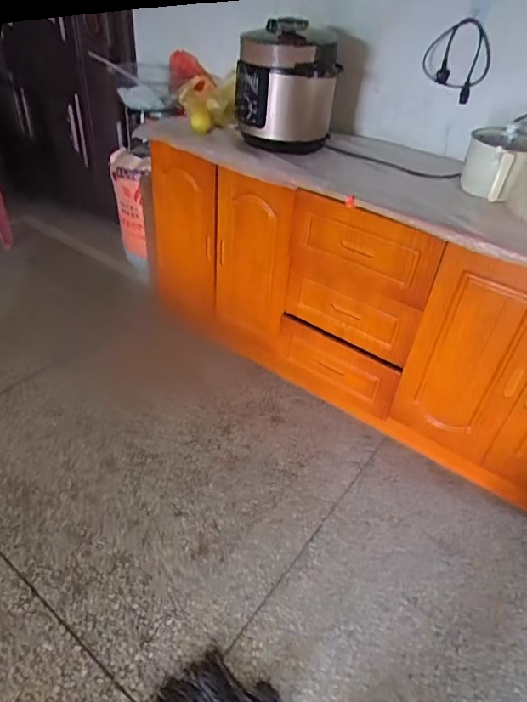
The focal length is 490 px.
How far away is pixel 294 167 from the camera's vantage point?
4.135 feet

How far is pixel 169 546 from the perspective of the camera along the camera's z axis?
3.939 ft

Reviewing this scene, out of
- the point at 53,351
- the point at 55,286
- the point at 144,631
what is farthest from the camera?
the point at 55,286

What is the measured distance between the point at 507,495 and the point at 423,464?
233mm

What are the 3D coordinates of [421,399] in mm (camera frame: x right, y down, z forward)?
(441, 134, 1358)

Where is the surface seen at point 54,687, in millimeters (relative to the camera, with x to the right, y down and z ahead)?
(-417, 674, 971)

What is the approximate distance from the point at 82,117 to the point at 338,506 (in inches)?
79.29

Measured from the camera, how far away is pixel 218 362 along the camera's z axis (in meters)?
1.668

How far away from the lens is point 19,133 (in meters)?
2.120

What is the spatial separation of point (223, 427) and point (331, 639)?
65.0 cm

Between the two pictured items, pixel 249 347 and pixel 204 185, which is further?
pixel 249 347

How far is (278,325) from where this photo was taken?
1.547 metres

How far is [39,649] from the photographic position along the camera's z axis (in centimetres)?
102.0

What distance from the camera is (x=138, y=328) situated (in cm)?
185.4

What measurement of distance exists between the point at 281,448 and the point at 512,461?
63.4 cm

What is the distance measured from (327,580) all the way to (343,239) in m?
0.838

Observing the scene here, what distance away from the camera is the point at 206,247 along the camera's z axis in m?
1.560

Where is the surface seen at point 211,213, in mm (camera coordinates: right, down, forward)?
(-159, -418, 1477)

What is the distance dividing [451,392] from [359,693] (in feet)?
2.449

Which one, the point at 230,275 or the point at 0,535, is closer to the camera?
the point at 0,535

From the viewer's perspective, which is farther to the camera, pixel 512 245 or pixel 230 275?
pixel 230 275

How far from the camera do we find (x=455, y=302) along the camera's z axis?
1151 millimetres

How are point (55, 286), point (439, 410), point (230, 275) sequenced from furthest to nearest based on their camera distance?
point (55, 286) > point (230, 275) > point (439, 410)
